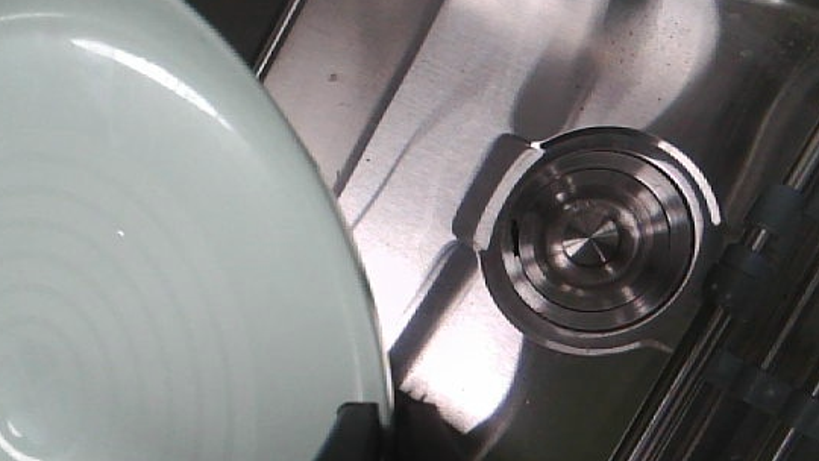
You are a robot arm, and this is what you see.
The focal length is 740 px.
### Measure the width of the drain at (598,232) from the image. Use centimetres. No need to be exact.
12 cm

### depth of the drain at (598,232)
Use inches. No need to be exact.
18 in

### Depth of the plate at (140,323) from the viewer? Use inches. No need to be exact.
6 in

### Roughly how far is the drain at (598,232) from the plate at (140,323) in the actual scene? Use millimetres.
340 mm

